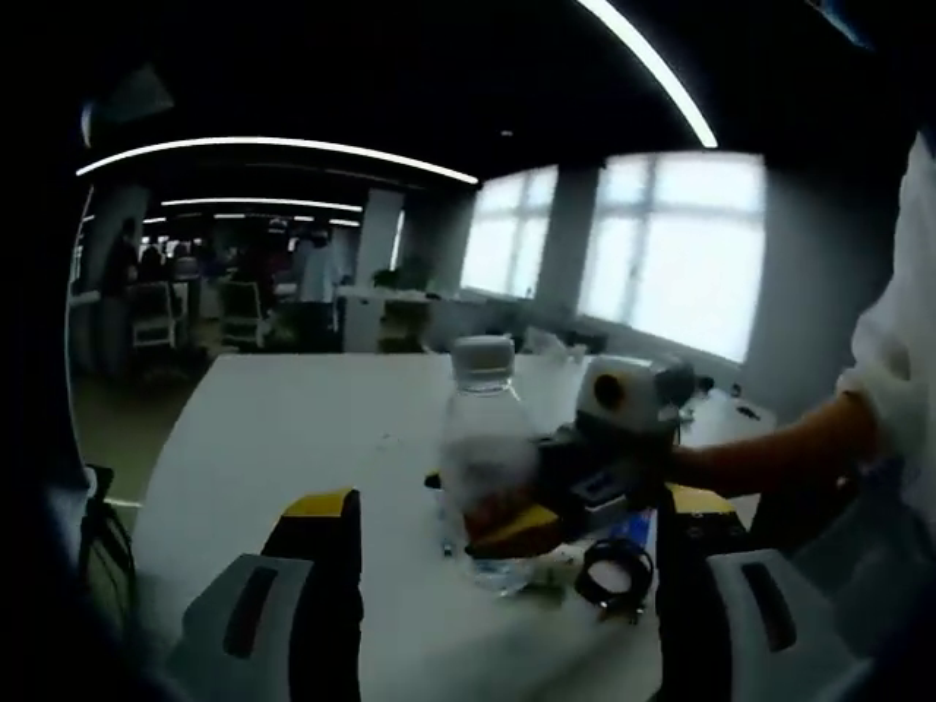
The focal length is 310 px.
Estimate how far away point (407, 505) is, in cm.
40.5
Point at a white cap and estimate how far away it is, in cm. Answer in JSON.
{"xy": [483, 359], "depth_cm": 15.2}
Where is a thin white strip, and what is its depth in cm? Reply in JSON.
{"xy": [366, 152], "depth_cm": 323.6}
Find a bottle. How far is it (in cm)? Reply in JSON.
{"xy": [489, 449], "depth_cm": 14.9}
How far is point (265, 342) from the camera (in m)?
2.058
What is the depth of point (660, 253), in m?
2.408
